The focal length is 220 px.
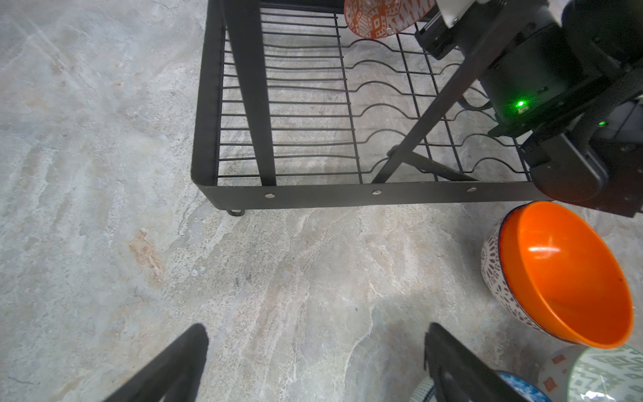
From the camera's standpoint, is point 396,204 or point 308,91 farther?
point 308,91

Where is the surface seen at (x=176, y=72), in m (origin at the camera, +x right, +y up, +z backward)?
(-0.177, 0.158, -0.285)

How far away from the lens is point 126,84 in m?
0.271

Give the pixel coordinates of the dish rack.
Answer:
[347, 197]

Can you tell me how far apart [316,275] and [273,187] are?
105 mm

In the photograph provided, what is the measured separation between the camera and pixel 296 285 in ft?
0.739

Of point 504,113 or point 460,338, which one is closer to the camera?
point 504,113

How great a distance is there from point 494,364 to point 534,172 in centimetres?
18.0

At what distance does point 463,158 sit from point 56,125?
1.579 ft

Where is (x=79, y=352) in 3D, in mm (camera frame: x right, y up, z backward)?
(-198, -114, -188)

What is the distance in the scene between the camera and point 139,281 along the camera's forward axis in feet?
0.685

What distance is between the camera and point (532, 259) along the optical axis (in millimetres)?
230

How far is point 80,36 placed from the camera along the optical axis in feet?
0.930

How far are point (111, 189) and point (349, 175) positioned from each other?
0.253 m

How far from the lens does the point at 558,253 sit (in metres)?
0.227

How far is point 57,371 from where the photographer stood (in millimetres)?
182

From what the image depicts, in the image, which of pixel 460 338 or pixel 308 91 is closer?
pixel 460 338

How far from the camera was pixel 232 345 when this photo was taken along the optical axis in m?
0.203
